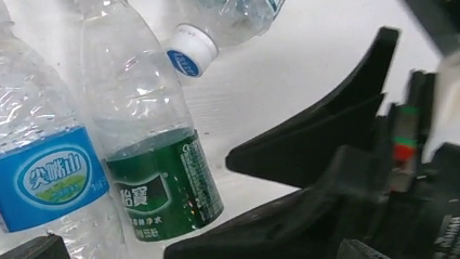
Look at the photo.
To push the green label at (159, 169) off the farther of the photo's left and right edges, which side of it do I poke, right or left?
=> left
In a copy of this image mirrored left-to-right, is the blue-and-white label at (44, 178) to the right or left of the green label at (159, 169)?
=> right
